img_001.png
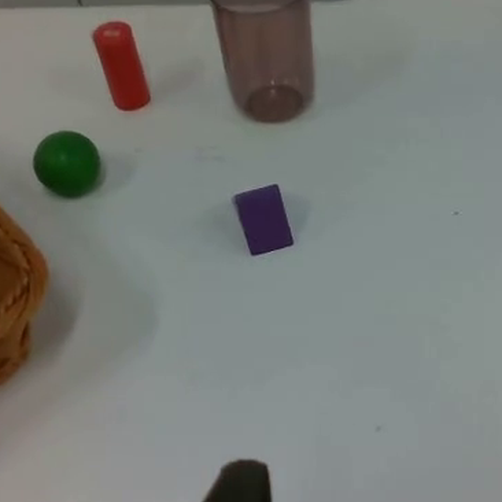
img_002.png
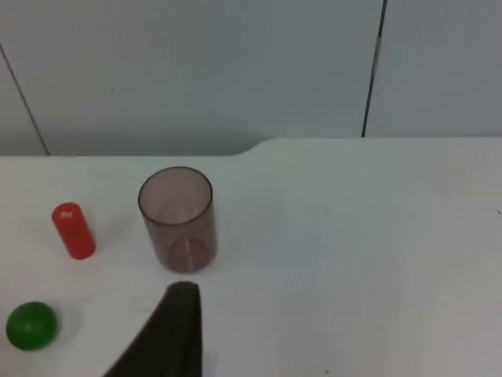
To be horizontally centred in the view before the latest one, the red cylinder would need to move right.
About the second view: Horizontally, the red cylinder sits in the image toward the left.
